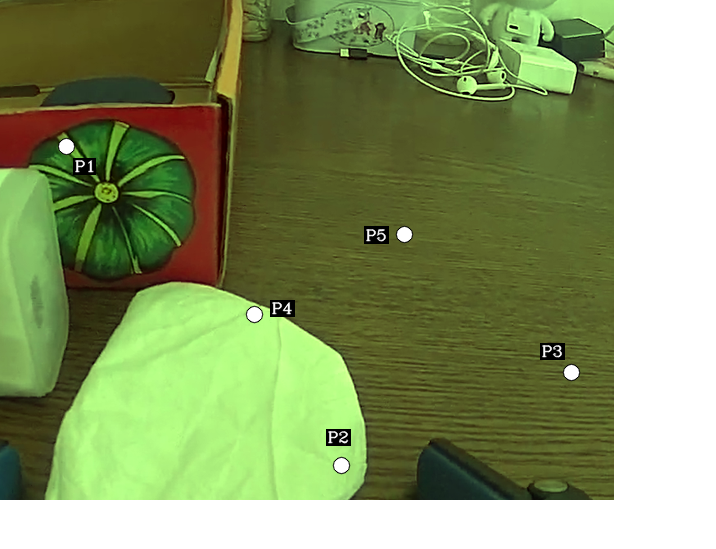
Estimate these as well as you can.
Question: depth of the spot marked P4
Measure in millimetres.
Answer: 184

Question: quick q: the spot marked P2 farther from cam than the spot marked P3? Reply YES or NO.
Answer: NO

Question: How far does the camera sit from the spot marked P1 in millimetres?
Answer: 175

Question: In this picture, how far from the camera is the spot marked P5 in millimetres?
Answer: 263

